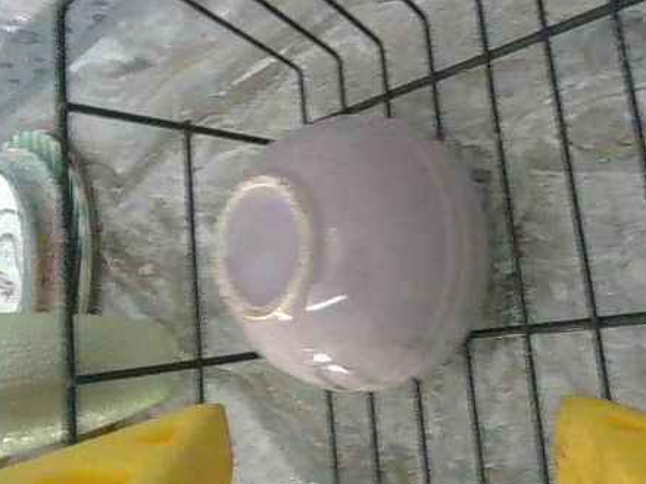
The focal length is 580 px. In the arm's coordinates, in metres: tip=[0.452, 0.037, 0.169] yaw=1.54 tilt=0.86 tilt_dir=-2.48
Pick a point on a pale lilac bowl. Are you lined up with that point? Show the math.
Pale lilac bowl: pixel (352, 250)
Where the gripper would land if lowered vertically: (632, 362)
Offset right in the picture ≈ -0.064 m
Offset up in the picture ≈ 0.040 m
Picture right, in the arm's axes = (cos(yaw), sin(yaw)) = (cos(1.54), sin(1.54)) = (0.031, 1.000)
Picture up, in the arm's axes = (-sin(yaw), cos(yaw)) = (-1.000, 0.031)
Move = offset right × picture right + offset up × picture up = -0.064 × (0.031, 1.000) + 0.040 × (-1.000, 0.031) = (-0.042, -0.063) m
New position = tip + move = (0.452, 0.037) + (-0.042, -0.063) = (0.410, -0.026) m
Distance to move = √((-0.042)² + (-0.063)²) = 0.076 m
Lined up (within 0.02 m)? 0.076 ≥ 0.02, so no
